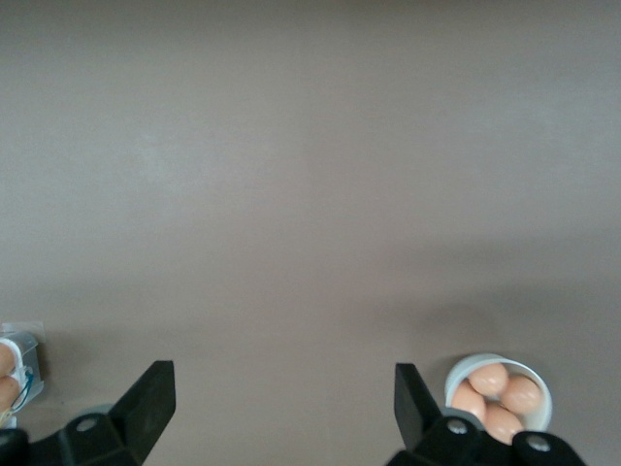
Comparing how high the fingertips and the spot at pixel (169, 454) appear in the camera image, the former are higher.
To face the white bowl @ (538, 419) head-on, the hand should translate 28.1 cm to the right and 19.2 cm down.
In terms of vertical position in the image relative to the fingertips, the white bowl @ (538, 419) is further down.
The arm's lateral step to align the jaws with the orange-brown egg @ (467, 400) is 19.5 cm to the right.
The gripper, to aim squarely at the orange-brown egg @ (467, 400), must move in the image down.
